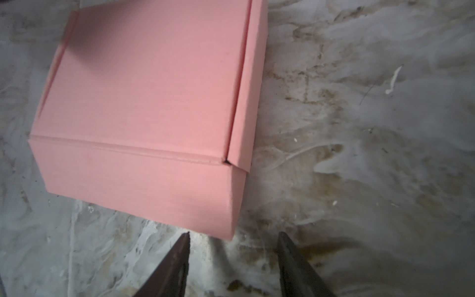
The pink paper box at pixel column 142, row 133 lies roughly 7.5 centimeters from the fingertips.
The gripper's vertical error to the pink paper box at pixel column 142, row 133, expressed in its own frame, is 5.2 centimeters up.
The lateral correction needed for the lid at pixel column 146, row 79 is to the left.
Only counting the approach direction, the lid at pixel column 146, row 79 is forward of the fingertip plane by 4.4 centimeters.
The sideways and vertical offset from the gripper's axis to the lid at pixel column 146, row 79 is 5.0 centimeters left and 7.6 centimeters up.
